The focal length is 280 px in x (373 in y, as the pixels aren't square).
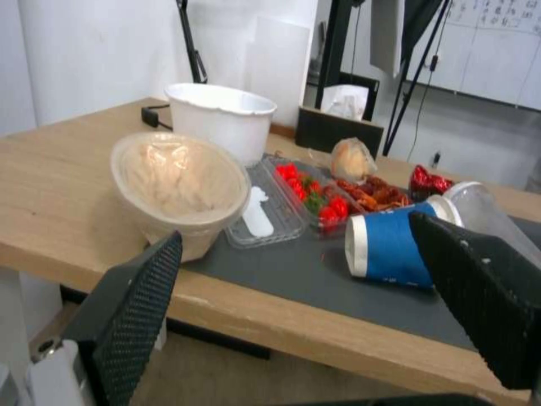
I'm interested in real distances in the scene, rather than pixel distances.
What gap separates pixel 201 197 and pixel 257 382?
85.4 centimetres

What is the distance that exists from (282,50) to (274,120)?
0.475 ft

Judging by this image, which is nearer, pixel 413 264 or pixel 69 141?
pixel 413 264

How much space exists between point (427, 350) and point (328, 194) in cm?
23.6

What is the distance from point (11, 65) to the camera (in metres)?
0.801

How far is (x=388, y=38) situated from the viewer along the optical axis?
122.1cm

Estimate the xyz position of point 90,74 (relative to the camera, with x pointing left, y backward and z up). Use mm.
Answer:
(582, -865, 321)

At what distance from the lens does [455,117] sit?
269.0 cm

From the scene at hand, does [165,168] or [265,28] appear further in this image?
[265,28]

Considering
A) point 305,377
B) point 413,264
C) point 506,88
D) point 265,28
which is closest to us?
point 413,264

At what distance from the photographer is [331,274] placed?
318 millimetres

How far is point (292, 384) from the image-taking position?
106.1 cm

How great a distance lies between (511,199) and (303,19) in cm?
64.2

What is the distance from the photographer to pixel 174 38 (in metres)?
0.799

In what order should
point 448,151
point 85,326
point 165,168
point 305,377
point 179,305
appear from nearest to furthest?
point 85,326 → point 179,305 → point 165,168 → point 305,377 → point 448,151

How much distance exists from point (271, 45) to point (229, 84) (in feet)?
0.526

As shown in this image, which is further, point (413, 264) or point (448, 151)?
point (448, 151)

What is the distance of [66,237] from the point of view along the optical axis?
28.7cm

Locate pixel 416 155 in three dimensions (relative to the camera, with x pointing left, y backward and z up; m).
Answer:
(-1.512, -2.839, 0.410)

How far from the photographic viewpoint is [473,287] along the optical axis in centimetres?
8.4

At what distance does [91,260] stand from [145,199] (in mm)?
69

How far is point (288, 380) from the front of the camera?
1.070 m

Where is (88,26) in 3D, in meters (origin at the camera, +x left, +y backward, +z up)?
(0.558, -0.820, 0.415)
